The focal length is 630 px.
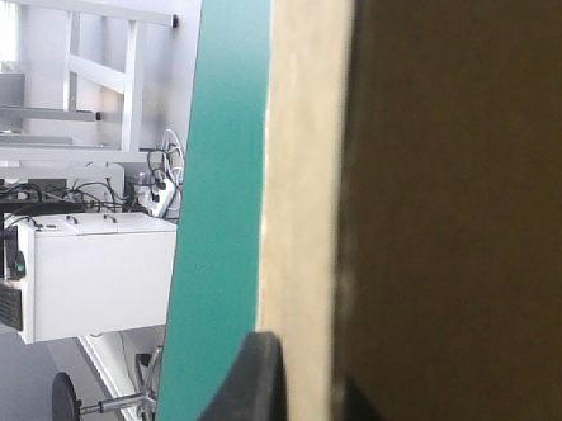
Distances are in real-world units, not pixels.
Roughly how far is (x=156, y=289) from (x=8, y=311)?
659mm

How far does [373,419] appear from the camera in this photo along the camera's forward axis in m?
0.084

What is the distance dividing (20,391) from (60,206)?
5.068 ft

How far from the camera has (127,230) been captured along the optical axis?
283.8cm

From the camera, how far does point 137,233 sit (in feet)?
9.258

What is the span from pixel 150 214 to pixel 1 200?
2.168ft

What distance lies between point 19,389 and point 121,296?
1517 millimetres

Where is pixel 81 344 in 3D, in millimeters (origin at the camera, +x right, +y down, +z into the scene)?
(-1270, 855, 4022)

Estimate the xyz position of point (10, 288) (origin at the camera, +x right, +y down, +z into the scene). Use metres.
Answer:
(-1.199, 0.347, 2.806)

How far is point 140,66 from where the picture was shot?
285.2 centimetres

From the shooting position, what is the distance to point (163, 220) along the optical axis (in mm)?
2994

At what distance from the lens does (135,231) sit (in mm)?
2832

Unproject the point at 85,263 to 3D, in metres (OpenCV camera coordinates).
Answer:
(-0.861, 0.233, 2.775)

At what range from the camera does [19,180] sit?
295.1cm

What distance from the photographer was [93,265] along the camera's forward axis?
2.790 m

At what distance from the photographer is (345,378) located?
94 mm
